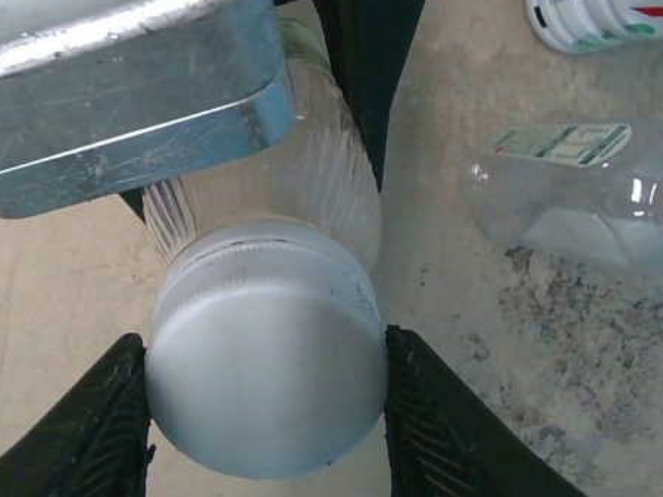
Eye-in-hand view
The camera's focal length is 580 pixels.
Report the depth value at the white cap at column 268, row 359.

I'd estimate 85 millimetres.

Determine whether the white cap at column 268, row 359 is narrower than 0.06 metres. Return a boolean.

True

